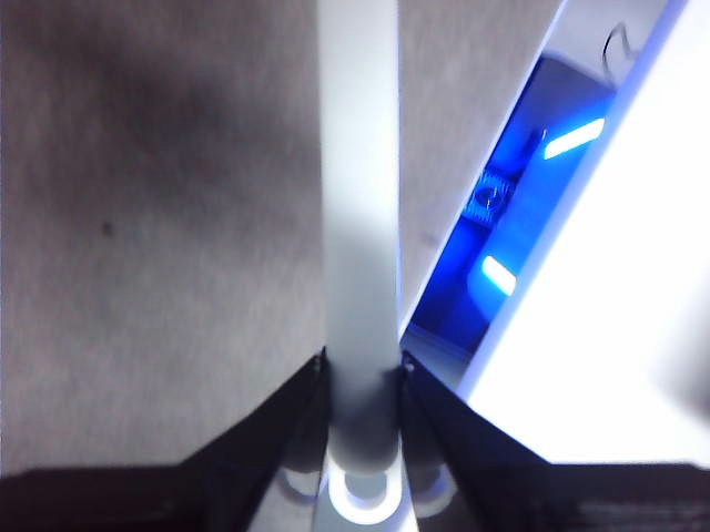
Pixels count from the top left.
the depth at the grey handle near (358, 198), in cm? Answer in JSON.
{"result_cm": 10.9}
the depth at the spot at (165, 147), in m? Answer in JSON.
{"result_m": 0.242}
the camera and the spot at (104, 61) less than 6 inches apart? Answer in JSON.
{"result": false}
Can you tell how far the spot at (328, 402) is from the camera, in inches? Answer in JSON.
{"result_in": 4.7}
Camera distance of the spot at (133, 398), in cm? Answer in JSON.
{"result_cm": 26.1}
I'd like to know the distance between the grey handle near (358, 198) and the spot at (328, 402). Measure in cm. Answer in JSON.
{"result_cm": 4.8}
